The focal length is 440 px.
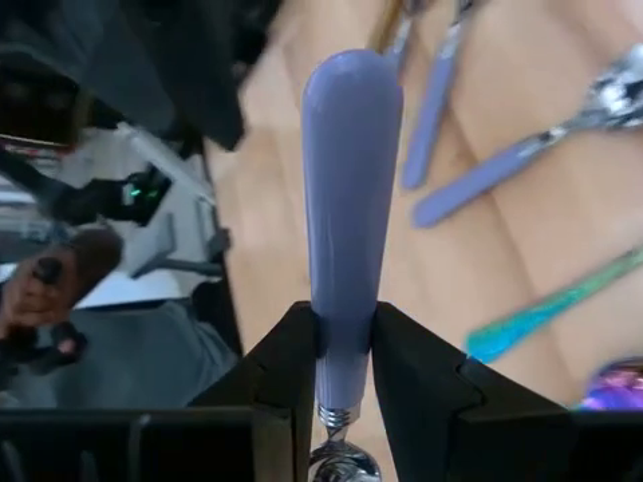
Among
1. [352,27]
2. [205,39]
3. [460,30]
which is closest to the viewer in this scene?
[205,39]

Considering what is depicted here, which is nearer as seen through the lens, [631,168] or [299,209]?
[631,168]

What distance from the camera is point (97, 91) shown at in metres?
0.134

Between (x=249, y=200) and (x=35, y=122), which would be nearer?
(x=35, y=122)

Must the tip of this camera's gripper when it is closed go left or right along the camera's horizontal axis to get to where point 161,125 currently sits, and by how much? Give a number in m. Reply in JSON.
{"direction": "left", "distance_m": 0.056}

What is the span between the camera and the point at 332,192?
2.97 inches

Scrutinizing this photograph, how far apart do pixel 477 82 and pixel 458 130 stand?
0.029m

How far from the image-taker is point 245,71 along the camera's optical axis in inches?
19.55

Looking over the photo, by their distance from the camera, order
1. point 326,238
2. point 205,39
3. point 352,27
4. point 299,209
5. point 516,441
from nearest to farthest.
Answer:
point 516,441 < point 326,238 < point 205,39 < point 352,27 < point 299,209

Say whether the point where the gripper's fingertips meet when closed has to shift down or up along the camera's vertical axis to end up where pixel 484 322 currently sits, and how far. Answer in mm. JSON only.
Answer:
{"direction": "down", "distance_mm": 28}

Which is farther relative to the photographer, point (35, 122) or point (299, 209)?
point (299, 209)

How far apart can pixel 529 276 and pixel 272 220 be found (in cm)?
26.6

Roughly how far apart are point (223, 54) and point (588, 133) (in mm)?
173

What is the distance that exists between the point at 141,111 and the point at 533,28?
0.688 ft

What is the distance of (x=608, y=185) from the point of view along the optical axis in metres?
0.204

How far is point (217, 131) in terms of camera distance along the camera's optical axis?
0.156 meters

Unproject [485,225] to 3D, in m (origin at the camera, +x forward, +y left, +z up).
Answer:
(0.254, -0.094, 0.009)

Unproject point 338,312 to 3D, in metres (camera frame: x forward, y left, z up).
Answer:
(0.092, -0.003, -0.015)

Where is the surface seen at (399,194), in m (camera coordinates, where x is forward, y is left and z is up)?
(0.306, -0.054, 0.032)

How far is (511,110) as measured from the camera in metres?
0.243

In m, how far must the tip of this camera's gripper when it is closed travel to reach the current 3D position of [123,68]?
0.100

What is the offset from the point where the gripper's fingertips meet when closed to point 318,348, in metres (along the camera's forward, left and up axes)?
(-0.009, 0.008, -0.006)

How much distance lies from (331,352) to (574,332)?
0.552 ft

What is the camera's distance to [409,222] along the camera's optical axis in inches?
11.76

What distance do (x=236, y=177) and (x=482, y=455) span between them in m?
0.478

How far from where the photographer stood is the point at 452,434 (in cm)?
6.5

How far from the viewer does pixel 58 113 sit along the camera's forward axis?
0.194 m
